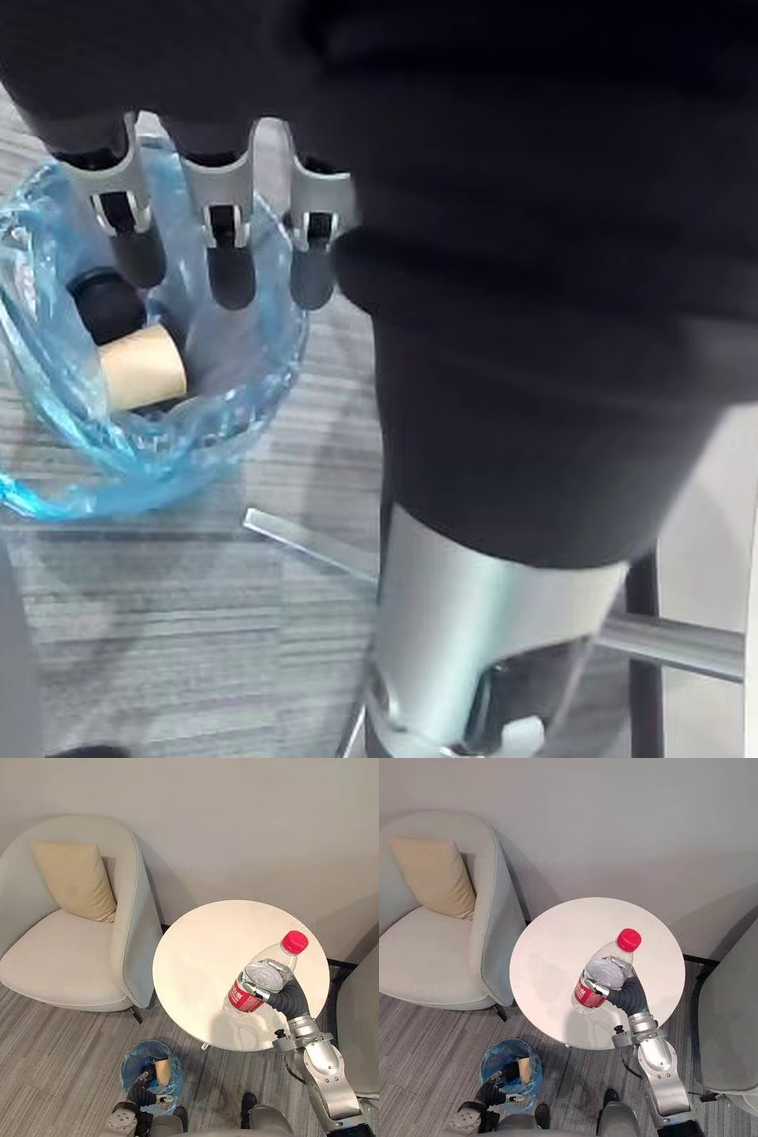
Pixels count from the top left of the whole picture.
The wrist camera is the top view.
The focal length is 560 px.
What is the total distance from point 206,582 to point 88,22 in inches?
23.84

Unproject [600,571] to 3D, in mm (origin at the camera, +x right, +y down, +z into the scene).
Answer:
(27, 23, 71)

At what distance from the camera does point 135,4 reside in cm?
5.9

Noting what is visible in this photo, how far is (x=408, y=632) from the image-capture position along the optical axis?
7.7cm

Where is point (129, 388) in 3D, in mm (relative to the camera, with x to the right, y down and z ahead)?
(-221, 8, 481)

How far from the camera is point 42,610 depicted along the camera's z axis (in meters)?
0.506

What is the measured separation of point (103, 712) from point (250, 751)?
6.50 inches

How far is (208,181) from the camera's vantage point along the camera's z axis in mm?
146

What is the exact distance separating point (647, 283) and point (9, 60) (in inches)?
3.33

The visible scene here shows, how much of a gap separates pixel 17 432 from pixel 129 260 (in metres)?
0.455

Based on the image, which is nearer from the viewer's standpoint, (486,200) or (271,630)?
(486,200)

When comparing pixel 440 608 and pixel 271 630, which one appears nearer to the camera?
pixel 440 608

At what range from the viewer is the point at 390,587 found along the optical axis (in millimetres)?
79

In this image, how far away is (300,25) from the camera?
5.7cm

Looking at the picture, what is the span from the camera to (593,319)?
0.182ft

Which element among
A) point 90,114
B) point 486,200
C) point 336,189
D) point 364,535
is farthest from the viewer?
point 364,535

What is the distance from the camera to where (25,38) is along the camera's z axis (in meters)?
0.067

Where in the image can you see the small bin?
[4, 446]
